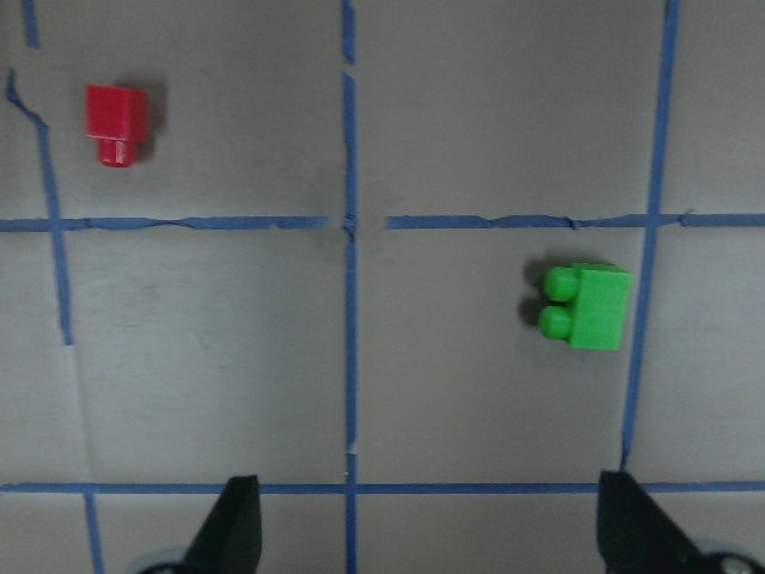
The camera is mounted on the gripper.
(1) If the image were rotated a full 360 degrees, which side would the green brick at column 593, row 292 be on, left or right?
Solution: right
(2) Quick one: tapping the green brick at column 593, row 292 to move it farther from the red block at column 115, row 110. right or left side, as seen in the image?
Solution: left
